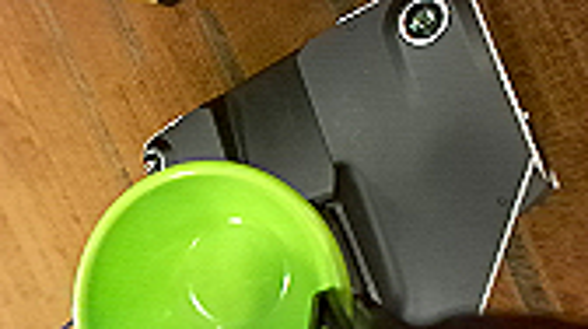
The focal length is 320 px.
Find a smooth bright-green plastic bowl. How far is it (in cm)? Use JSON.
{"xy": [204, 250], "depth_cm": 16.5}
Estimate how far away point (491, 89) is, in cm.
35.8
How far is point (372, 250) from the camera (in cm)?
41.3
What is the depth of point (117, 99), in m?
1.072
